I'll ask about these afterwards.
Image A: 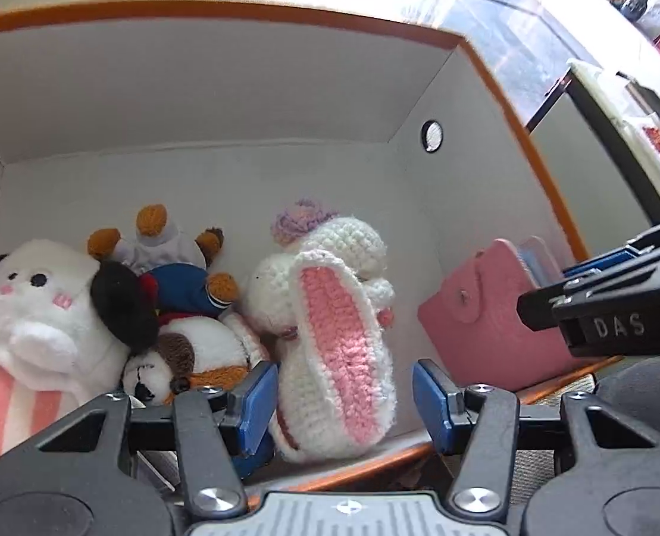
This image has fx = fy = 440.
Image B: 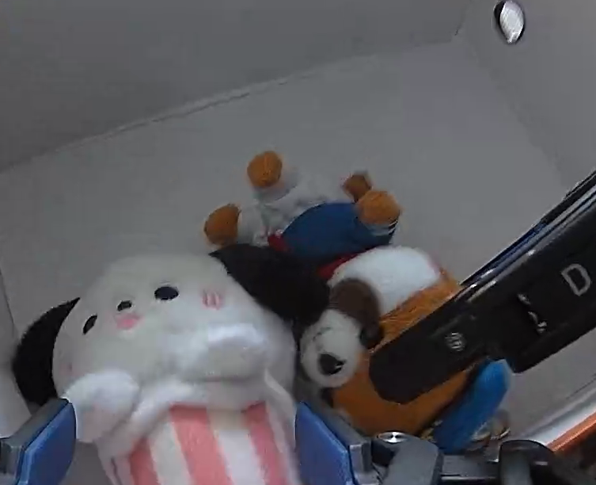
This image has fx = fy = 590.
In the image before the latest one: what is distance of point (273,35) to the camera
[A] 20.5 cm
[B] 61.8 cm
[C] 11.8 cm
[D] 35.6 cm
[A] 20.5 cm

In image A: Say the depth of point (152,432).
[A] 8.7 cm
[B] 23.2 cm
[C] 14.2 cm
[A] 8.7 cm

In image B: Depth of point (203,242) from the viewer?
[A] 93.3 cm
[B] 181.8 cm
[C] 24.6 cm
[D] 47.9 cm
[C] 24.6 cm

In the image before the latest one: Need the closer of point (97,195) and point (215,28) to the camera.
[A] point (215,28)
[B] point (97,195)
[A] point (215,28)

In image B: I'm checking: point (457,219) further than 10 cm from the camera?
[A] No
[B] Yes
[B] Yes

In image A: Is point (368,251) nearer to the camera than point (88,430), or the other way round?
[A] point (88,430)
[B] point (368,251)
[A] point (88,430)

